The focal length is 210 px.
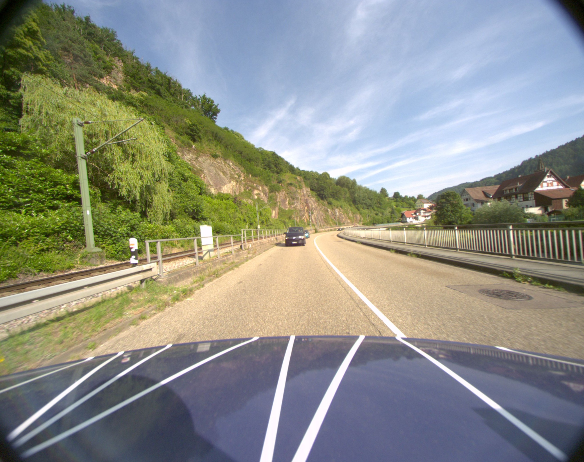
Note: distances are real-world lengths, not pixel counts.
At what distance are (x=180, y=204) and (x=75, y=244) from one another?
13.5m

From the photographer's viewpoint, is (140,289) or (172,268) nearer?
(140,289)

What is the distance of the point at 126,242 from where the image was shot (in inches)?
497

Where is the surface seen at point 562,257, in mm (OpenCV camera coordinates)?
(7385, 671, 5625)

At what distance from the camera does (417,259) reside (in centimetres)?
976

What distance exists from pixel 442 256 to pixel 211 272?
989cm

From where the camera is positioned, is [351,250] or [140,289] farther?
[351,250]

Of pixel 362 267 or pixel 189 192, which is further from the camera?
pixel 189 192

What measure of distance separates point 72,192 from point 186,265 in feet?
30.9

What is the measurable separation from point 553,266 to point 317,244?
1630 cm

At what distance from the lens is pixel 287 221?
71.0 m

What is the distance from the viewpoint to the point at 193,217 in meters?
30.8

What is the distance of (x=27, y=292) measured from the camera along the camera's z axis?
6.03m

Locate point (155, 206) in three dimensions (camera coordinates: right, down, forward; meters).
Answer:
(-12.31, -2.35, 18.35)

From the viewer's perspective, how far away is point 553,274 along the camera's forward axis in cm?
534

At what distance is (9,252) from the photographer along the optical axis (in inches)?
308

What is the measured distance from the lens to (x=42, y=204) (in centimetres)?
1066

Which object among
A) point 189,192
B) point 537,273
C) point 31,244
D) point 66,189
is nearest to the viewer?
point 537,273

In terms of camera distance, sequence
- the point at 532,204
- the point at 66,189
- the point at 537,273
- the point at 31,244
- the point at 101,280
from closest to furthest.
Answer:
the point at 537,273
the point at 101,280
the point at 31,244
the point at 66,189
the point at 532,204

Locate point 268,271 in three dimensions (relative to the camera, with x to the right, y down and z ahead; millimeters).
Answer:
(-1040, 1588, 8517)

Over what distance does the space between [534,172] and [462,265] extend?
3650 inches

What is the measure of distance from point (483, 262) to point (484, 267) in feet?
3.29

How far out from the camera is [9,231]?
25.8 ft
